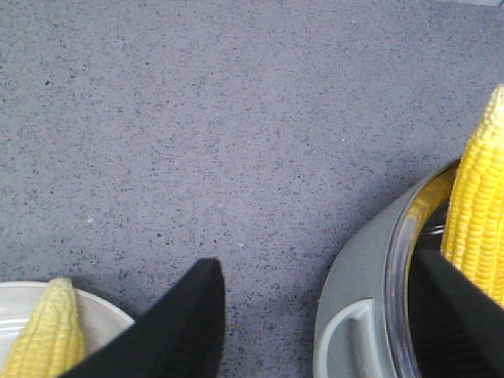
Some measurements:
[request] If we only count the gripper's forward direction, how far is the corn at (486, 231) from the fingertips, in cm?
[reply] about 15.9 centimetres
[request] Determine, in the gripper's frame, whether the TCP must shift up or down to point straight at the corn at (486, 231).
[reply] down
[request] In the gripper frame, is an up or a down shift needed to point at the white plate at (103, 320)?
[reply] down
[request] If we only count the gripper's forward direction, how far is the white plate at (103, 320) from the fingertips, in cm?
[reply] about 16.2 centimetres
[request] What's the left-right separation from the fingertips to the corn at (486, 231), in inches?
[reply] right 4.0 inches
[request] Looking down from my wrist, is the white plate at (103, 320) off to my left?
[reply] yes
